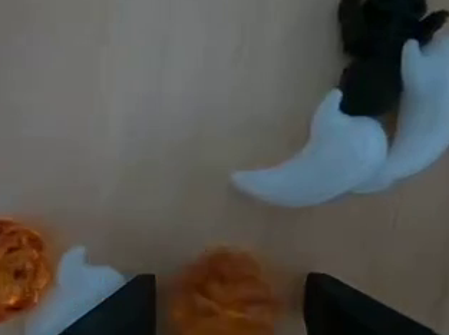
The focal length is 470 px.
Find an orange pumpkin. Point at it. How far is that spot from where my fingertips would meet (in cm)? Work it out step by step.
Where the fingertips would meet: pixel (229, 293), depth ~ 10.9 cm
Orange pumpkin: pixel (221, 298), depth ~ 10.5 cm
Forward = object depth - fingertip depth = 10.5 - 10.9 = -0.4 cm
Right of the fingertips ~ -0.2 cm
Down from the fingertips ~ 0.1 cm
Straight-line distance = sqrt(forward**2 + right**2 + down**2) = sqrt((-0.4)**2 + (-0.2)**2 + 0.1**2) = 0.5 cm
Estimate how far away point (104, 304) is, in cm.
8.9
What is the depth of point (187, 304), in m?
0.107
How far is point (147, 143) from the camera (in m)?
0.107
